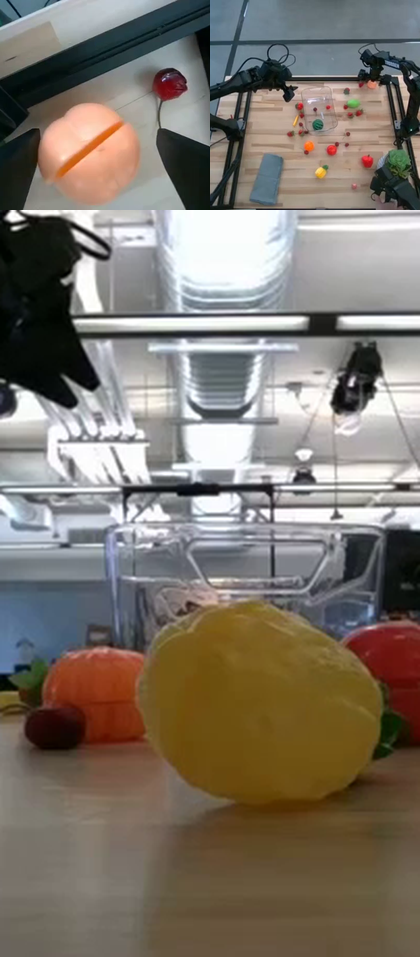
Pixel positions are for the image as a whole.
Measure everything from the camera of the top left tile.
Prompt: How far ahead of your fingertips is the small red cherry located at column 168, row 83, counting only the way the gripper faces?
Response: 0.019 metres

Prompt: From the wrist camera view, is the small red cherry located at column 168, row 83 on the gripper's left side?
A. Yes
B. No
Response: B

